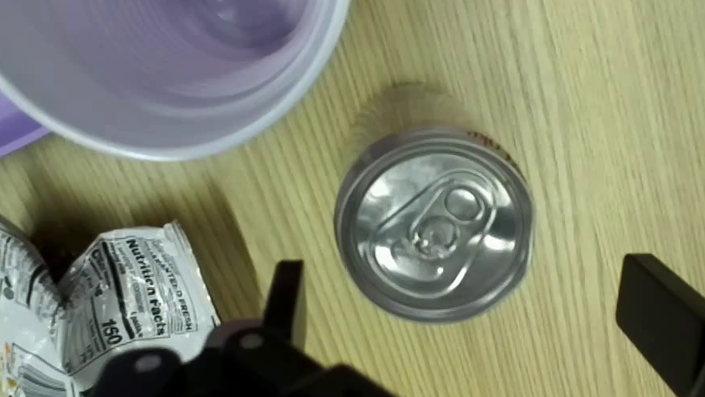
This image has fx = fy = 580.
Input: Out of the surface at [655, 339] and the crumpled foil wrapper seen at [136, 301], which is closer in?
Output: the surface at [655, 339]
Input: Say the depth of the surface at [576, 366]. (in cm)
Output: 29 centimeters
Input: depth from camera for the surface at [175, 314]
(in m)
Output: 0.26 meters
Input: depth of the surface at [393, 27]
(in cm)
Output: 24 centimeters
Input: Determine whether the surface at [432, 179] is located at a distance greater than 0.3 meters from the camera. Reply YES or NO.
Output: NO
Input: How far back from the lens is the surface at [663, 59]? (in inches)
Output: 10 inches
